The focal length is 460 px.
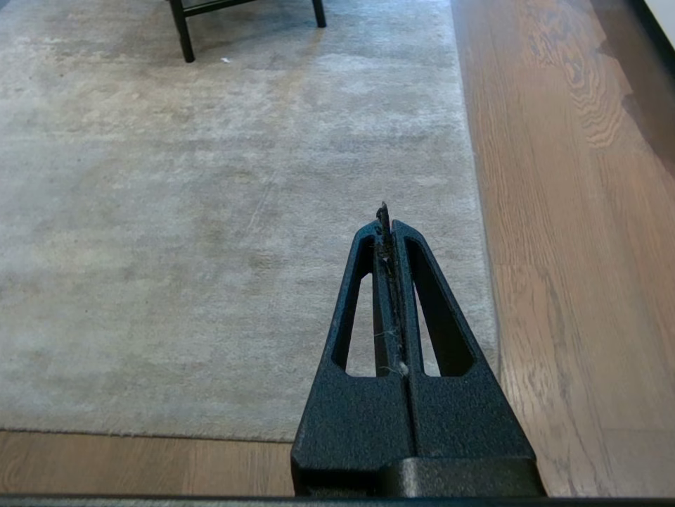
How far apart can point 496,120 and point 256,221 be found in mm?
620

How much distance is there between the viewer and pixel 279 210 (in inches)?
37.97

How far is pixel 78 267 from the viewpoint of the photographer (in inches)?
35.96

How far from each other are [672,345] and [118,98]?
1.354 meters

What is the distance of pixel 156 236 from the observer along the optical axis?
94.5cm

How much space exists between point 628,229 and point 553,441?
18.50 inches

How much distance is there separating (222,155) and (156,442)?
63.2cm

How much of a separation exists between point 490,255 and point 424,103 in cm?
46.6

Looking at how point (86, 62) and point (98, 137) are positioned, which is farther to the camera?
point (86, 62)

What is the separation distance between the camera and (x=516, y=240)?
35.16 inches

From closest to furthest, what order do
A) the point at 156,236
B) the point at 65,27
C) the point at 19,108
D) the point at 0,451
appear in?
the point at 0,451
the point at 156,236
the point at 19,108
the point at 65,27

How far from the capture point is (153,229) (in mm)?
955

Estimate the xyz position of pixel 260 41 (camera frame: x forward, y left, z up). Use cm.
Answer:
(132.4, 22.2, 60.9)

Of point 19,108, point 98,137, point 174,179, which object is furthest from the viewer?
point 19,108

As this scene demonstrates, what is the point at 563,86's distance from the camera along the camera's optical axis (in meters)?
1.154

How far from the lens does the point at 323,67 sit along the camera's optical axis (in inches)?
48.83

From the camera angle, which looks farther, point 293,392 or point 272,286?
point 272,286

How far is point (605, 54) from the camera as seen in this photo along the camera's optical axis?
122.4cm

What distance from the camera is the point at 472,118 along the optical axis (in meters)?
1.097

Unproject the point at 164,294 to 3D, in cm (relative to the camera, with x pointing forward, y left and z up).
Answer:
(86.7, 32.8, -7.9)

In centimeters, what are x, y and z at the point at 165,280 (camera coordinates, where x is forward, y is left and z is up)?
(88.5, 33.2, -5.3)

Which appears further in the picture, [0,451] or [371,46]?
[371,46]

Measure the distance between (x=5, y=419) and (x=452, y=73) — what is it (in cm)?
122.2
